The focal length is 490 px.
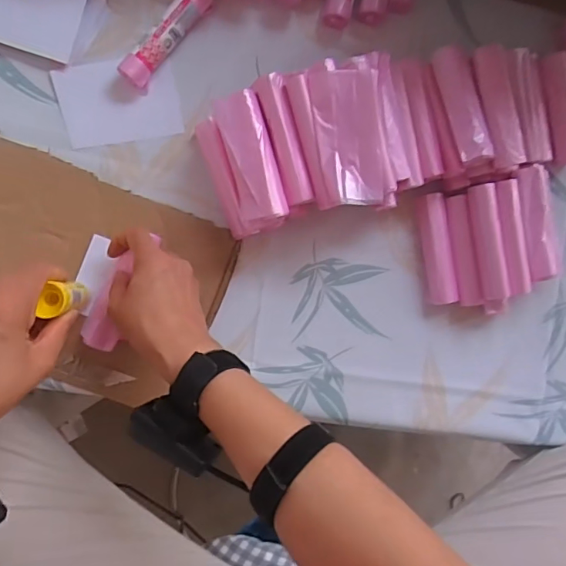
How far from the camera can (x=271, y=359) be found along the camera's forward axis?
51.9 centimetres

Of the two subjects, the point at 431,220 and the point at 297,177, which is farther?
the point at 431,220

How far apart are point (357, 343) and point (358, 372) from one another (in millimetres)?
31

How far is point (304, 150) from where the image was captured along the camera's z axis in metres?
0.451

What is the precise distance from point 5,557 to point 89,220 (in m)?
0.315

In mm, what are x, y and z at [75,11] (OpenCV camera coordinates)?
(-203, -266, 477)

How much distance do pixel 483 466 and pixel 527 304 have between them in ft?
2.026

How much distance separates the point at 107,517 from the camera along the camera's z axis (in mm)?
477

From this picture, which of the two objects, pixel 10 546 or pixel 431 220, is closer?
pixel 10 546

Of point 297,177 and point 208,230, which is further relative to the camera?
point 208,230

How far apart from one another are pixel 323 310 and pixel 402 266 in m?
0.100

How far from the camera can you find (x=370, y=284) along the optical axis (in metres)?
0.535

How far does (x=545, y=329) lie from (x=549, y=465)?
0.151 metres

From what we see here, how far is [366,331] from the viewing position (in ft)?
1.767

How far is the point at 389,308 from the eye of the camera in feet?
1.764

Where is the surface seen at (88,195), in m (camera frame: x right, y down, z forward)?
(-0.195, -0.088, 0.487)

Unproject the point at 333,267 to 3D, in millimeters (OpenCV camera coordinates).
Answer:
(55, -16, 531)

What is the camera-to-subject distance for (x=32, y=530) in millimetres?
449

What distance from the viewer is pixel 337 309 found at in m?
0.533

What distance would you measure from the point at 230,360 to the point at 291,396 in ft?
0.511

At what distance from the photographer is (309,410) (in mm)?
525
